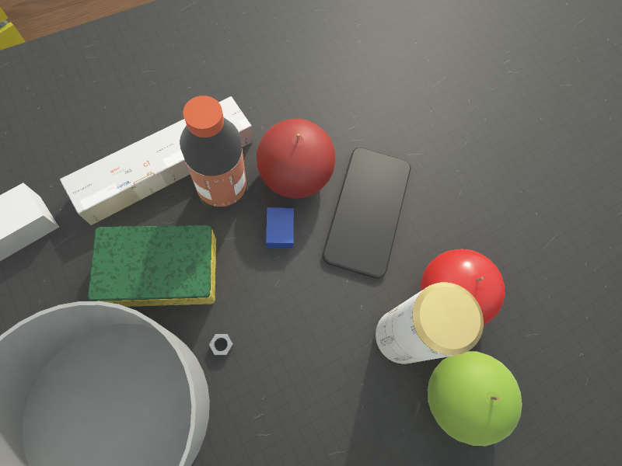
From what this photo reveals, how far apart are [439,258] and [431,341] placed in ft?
0.419

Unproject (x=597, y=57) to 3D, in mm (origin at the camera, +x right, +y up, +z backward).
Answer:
(376, 230, -588)

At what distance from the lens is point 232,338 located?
0.437 meters

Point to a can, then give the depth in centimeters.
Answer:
(431, 325), 32.1 centimeters

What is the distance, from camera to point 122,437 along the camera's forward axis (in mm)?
398

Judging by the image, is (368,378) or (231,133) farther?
(368,378)

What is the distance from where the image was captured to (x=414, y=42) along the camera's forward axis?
1.880ft

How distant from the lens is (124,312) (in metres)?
0.364

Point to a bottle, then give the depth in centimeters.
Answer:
(213,154), 37.4 centimeters

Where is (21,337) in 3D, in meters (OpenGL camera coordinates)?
(-0.226, -0.082, -0.350)

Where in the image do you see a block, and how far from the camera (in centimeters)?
(280, 227), 45.7 centimeters

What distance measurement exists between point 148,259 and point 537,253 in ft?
1.332

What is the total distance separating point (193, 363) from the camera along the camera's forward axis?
1.249 feet

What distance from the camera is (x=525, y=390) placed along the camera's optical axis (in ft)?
1.453

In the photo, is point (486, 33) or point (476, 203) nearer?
point (476, 203)

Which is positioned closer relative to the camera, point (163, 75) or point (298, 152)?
point (298, 152)

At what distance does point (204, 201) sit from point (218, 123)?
0.132 m

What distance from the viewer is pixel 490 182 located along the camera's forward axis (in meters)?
0.516

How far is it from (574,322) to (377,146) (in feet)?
0.927

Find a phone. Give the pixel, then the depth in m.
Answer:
(367,213), 0.482 m

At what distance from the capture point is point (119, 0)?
1.391 m
